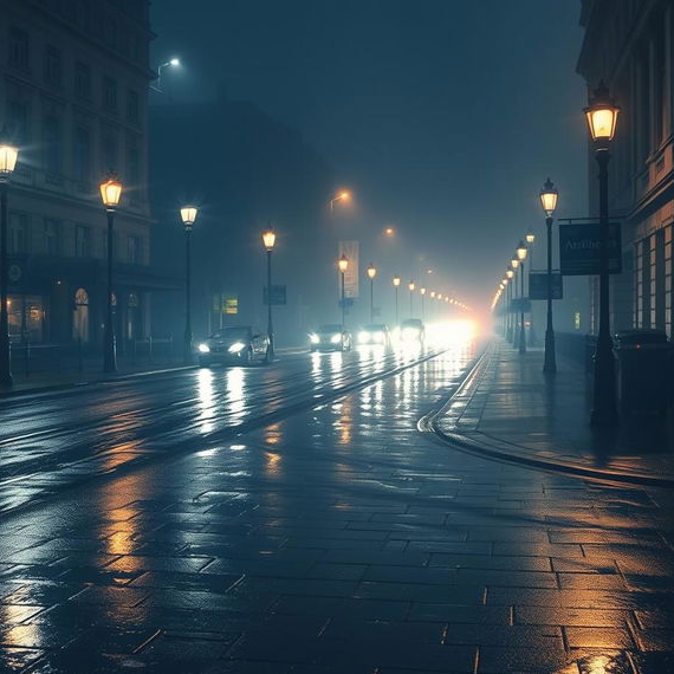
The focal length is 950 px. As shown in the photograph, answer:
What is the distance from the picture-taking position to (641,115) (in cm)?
3272

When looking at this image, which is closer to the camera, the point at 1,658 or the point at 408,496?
the point at 1,658

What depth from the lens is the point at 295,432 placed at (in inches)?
607

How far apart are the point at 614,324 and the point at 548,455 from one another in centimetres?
2786

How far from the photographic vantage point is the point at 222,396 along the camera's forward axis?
23169mm

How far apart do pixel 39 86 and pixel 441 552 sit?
42783mm

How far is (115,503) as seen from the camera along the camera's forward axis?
9031 millimetres

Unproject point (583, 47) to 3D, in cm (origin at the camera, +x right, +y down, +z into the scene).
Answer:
(1245, -1460, 4747)

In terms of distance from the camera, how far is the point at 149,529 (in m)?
7.82

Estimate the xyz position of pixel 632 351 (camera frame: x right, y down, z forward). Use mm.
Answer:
(5368, 270, 17113)

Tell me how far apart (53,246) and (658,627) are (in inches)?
1724

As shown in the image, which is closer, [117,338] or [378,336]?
[117,338]

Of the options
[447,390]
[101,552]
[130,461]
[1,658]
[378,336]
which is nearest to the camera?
[1,658]

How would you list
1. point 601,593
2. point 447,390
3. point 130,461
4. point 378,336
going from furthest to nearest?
1. point 378,336
2. point 447,390
3. point 130,461
4. point 601,593

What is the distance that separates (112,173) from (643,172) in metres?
17.7

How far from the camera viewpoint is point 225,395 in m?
23.6

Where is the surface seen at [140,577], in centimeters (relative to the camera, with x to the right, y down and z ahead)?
(-130, 158, 625)

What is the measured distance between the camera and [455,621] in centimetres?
527

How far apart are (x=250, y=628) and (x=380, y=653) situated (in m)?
0.82

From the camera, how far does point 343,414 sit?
18540 mm

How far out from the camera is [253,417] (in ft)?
58.6

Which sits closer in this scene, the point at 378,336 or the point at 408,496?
the point at 408,496

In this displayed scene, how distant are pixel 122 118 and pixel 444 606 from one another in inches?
2011
